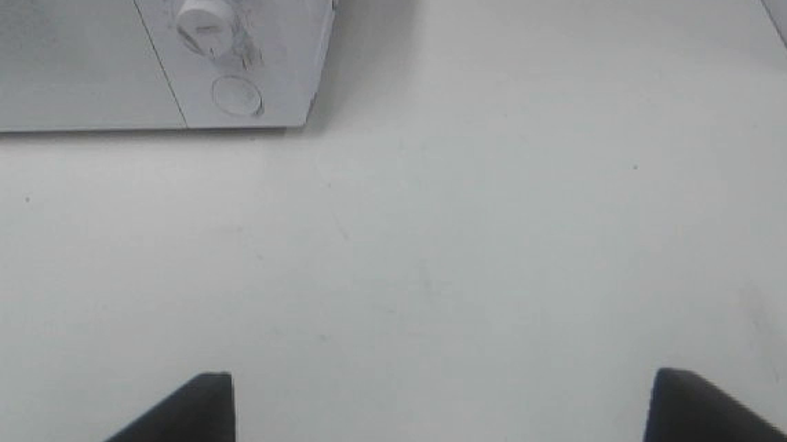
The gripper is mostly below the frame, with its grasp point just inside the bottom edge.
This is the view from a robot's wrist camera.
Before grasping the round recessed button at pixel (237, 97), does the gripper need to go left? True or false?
True.

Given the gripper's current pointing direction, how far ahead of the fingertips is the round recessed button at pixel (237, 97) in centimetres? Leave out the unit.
42

